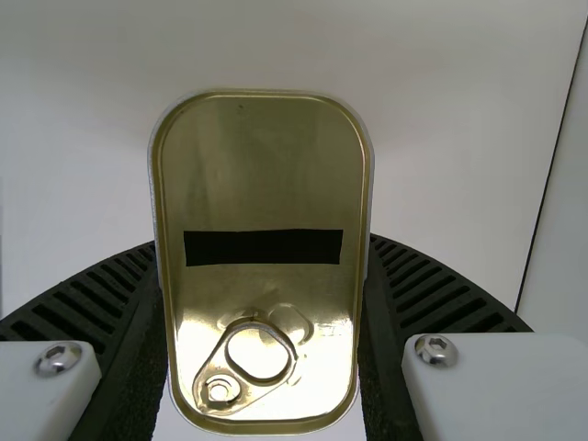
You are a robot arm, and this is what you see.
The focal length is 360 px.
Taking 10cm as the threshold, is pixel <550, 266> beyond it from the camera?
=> yes
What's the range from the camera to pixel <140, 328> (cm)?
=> The camera sees pixel <140, 328> at a depth of 7.8cm.
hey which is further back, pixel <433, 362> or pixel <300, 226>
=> Between pixel <433, 362> and pixel <300, 226>, the object deeper in the scene is pixel <300, 226>.
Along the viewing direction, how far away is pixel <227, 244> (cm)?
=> The distance from the camera to pixel <227, 244> is 9.1cm.
